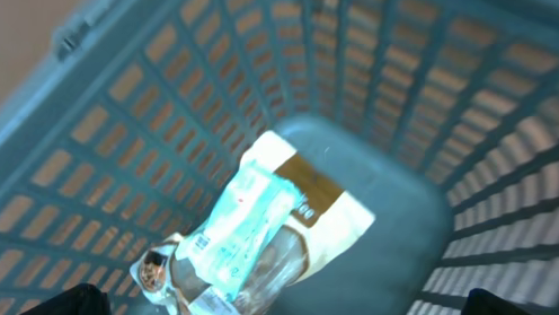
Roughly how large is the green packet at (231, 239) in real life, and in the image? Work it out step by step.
Physical span ≈ 12.1 cm
Endpoints: (201, 278), (281, 177)
Span in pixels = √((281 - 201)² + (278 - 177)²) = 129 px
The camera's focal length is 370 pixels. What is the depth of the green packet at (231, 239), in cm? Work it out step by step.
Distance = focal length × physical span / span in pixels = 370 × 12.1 / 129 = 34.7 cm
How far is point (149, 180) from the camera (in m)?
0.304
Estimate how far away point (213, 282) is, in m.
0.342
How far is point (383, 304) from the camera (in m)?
0.358
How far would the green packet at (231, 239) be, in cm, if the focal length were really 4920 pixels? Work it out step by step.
Distance = focal length × physical span / span in pixels = 4920 × 12.1 / 129 = 461.5 cm
